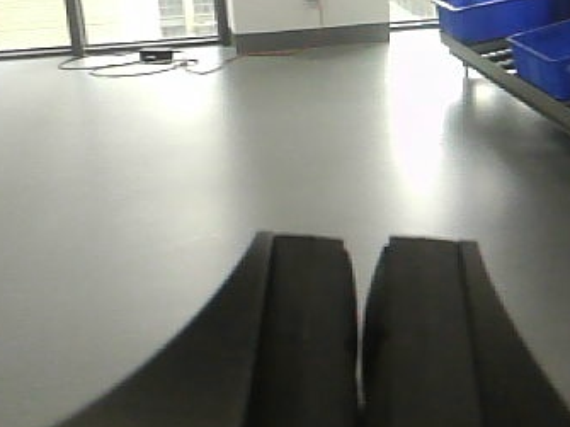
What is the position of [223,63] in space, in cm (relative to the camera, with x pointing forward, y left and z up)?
(414.4, 30.6, 74.2)

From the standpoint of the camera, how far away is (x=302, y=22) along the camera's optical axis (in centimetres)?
438.6

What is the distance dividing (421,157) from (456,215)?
18.75 inches

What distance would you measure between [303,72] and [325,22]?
0.629m

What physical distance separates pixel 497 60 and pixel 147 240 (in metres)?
1.682

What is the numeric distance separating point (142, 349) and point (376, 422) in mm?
1806

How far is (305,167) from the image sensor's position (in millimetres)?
2751

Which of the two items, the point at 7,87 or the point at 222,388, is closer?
the point at 222,388

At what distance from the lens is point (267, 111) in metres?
3.376

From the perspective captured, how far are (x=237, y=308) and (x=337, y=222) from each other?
7.398 ft

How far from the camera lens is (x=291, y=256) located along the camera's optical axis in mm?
110

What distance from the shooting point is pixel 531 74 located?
2.757 m

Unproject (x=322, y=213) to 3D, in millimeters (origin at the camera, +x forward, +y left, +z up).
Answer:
(2404, -107, 0)

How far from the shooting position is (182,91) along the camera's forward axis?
3738 mm

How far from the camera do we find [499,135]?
9.623 ft

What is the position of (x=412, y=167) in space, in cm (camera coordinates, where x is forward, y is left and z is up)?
(268.7, -41.1, 14.6)

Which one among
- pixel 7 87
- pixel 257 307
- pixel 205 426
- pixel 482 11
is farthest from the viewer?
pixel 7 87

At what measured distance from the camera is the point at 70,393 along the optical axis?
1713 millimetres

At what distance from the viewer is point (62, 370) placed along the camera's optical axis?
1.791m

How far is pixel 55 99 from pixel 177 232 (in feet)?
5.313

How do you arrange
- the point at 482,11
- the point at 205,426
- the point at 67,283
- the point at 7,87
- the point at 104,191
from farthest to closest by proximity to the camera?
the point at 7,87
the point at 482,11
the point at 104,191
the point at 67,283
the point at 205,426

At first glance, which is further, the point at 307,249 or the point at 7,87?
the point at 7,87
